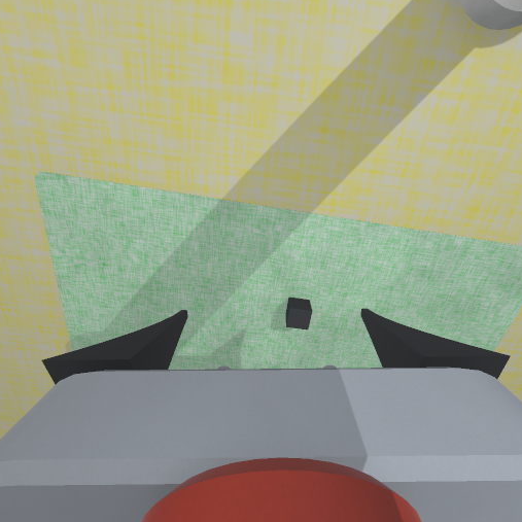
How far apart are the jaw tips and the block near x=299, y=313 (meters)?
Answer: The distance separating the block near x=299, y=313 from the fingertips is 0.110 meters.
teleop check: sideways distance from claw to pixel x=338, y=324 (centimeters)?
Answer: Laterally, pixel x=338, y=324 lies away from the gripper tips by 8.0 centimeters right.
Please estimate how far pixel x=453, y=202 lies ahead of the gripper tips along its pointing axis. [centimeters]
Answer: The approach depth from the fingertips to pixel x=453, y=202 is about 11.0 centimeters.
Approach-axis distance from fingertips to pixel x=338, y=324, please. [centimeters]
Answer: Counting only the direction the gripper points, pixel x=338, y=324 is ahead of the jaw tips by 10.6 centimeters.
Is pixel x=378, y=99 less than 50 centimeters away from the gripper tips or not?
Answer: Yep
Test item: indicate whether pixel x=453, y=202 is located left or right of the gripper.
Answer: Horizontally, pixel x=453, y=202 is offset from the gripper to the right.
